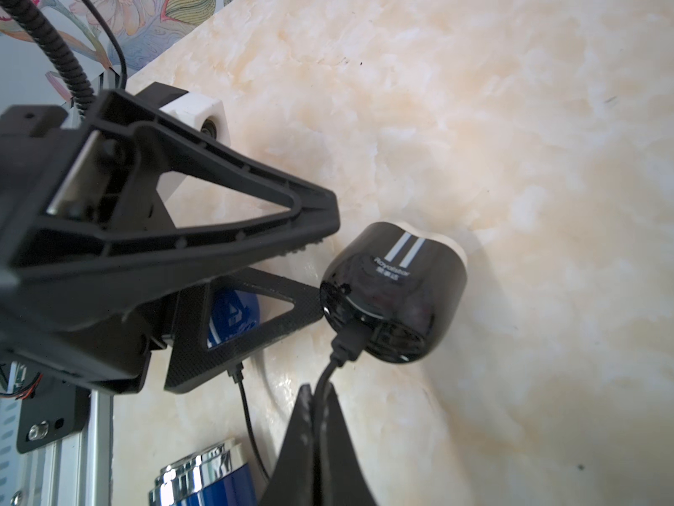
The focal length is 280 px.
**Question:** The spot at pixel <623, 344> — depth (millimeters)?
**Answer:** 135 mm

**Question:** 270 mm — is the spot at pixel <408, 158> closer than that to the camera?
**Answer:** Yes

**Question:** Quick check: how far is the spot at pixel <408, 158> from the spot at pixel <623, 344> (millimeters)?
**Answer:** 133 mm

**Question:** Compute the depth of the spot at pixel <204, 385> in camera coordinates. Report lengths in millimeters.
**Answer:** 187 mm

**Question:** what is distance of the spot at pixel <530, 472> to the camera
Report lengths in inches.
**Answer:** 5.2 in

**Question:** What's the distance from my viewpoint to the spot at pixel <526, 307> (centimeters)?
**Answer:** 14.8 cm

